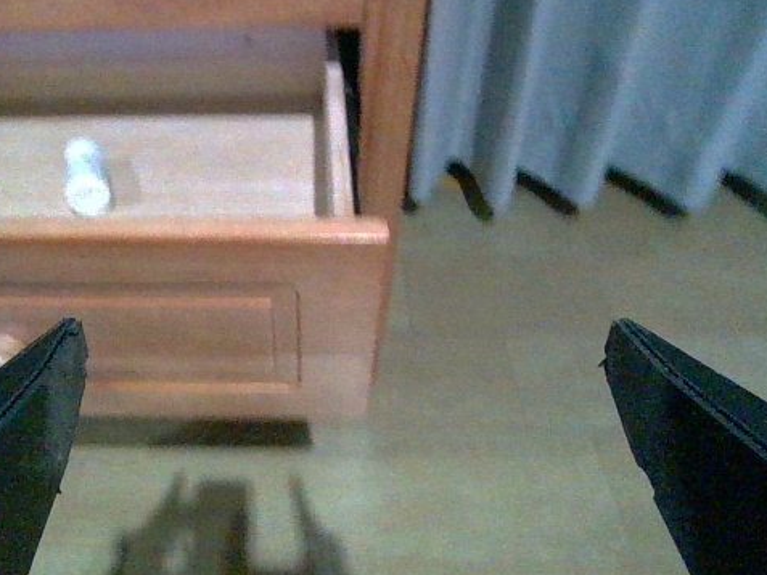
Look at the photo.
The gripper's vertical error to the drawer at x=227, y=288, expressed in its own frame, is 11.1 cm down.
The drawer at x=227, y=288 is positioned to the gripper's left.
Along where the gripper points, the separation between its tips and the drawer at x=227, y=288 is 15.7 cm.
